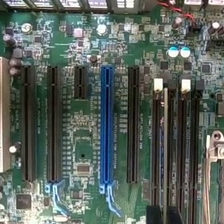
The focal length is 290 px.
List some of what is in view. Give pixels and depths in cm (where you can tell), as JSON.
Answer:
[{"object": "motherboard", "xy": [82, 137], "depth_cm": 23.5}, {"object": "ram", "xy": [165, 161]}]

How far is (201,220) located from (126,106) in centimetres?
11.0

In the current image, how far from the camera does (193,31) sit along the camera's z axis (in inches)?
8.44

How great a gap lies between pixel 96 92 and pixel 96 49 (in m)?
0.03

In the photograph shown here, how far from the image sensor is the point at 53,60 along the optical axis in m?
0.24

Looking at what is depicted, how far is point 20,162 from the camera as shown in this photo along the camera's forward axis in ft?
0.78

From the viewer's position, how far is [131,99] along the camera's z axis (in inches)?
8.78

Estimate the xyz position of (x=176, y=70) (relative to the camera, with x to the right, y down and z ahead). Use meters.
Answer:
(0.051, -0.033, 0.230)

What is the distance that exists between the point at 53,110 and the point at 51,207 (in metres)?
0.08

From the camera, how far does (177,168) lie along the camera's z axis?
0.746 feet

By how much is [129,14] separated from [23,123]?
0.387ft

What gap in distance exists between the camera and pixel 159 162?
0.749 ft

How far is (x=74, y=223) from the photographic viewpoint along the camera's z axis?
0.765ft

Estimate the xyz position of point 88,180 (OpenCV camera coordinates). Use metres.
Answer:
(-0.019, 0.055, 0.235)

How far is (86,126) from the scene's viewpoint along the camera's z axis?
235 millimetres
